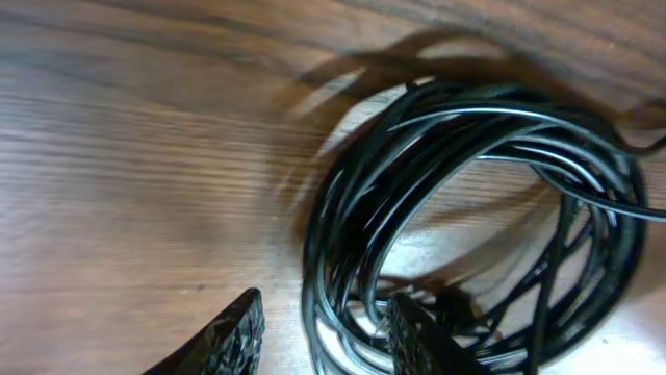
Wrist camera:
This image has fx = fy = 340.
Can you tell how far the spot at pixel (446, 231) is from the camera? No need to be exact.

about 13 cm

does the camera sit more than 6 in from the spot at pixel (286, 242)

no

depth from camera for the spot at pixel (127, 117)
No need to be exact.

about 8 cm

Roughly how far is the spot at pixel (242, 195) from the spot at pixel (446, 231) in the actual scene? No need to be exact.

about 8 cm

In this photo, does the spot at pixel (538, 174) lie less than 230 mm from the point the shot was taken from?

yes

